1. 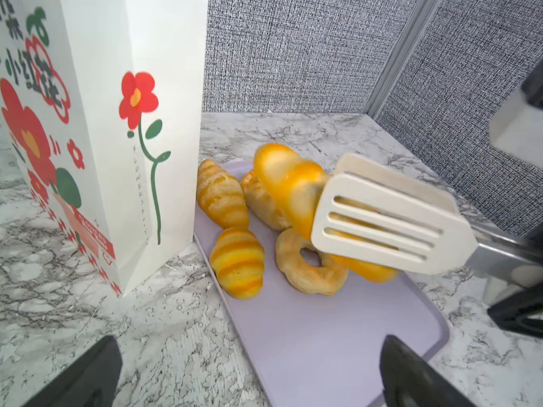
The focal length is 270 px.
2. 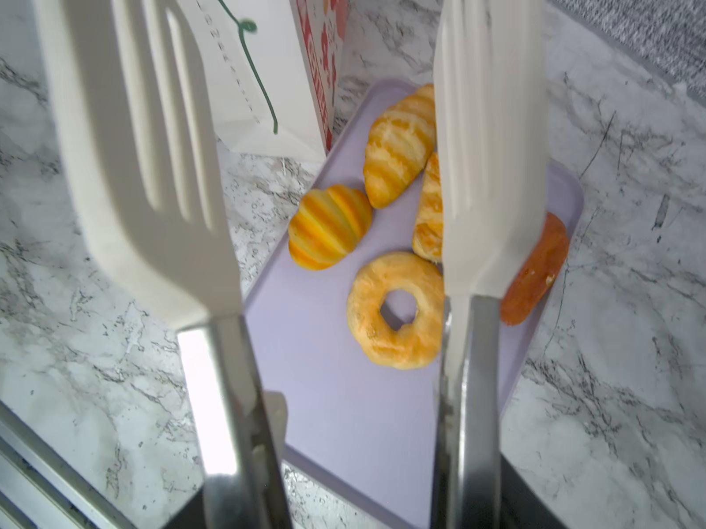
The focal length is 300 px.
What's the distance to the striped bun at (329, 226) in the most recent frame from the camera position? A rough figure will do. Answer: 269 mm, roughly.
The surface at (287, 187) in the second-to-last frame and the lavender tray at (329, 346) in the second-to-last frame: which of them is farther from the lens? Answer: That's the lavender tray at (329, 346) in the second-to-last frame.
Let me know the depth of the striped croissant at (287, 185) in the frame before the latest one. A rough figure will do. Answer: It's about 192 mm away.
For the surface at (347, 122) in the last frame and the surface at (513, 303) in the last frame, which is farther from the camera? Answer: The surface at (347, 122) in the last frame lies farther out.
